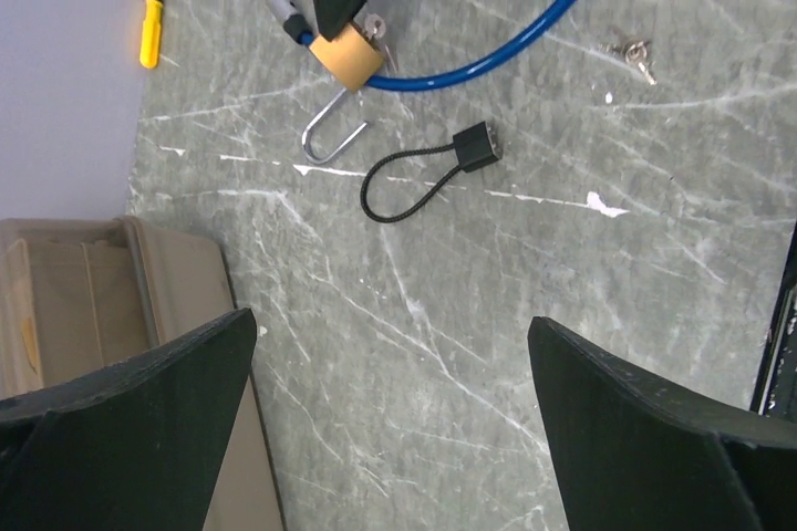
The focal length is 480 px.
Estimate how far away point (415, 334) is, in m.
0.436
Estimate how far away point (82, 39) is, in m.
0.549
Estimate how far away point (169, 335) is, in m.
0.432
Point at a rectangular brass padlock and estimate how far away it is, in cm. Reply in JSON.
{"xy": [348, 54], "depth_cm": 42.9}
